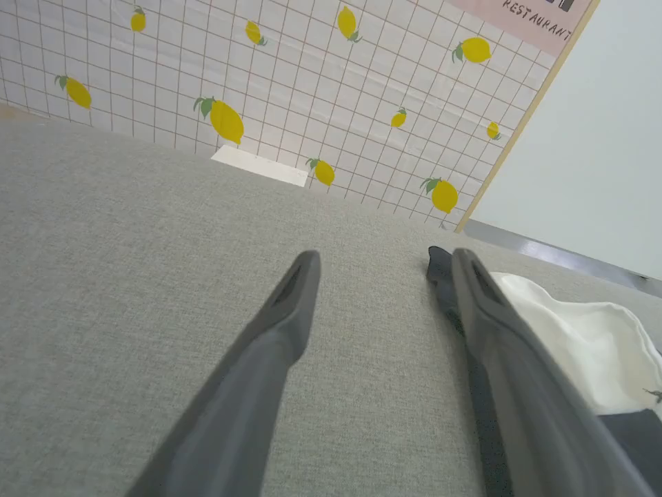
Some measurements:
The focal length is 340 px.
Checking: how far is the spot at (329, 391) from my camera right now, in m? 0.196 m
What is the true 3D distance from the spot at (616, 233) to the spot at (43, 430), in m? 1.561 m
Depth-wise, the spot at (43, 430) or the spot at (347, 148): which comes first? the spot at (43, 430)
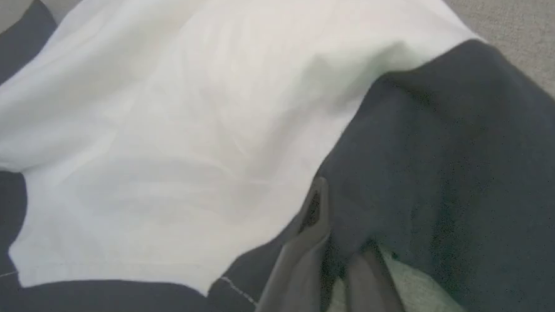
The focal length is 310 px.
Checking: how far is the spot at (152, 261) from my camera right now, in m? 0.140 m
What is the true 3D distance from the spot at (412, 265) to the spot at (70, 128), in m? 0.179 m
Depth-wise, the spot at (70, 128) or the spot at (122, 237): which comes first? the spot at (122, 237)
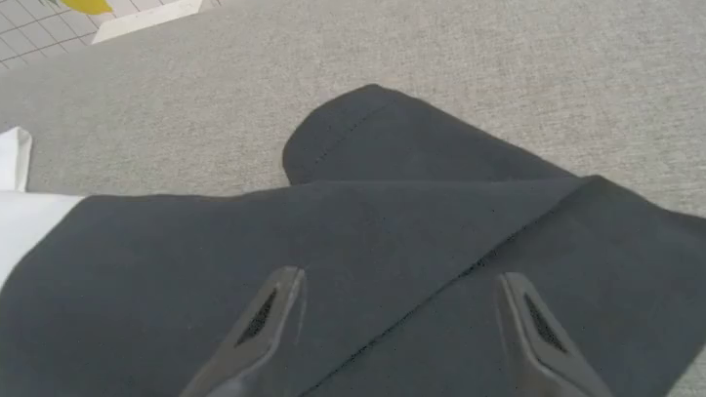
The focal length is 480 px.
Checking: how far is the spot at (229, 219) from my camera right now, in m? 0.173 m
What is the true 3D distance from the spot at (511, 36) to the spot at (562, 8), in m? 0.030 m
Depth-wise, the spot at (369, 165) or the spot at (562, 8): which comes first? the spot at (369, 165)
